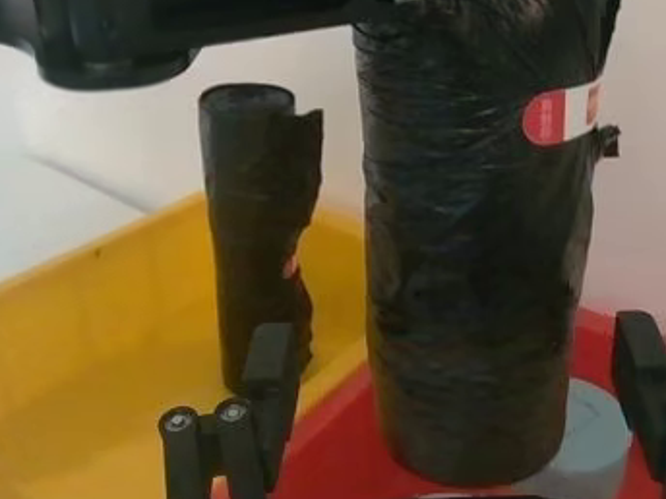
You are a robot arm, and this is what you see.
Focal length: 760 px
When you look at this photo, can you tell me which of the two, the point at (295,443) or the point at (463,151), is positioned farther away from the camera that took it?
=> point at (295,443)
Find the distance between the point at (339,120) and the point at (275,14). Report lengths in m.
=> 0.345
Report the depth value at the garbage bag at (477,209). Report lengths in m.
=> 0.158
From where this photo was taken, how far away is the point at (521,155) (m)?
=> 0.153
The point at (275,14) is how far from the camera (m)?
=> 0.124
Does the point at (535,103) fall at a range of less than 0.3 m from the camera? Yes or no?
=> yes
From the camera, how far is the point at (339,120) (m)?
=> 0.466
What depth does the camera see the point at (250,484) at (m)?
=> 0.120
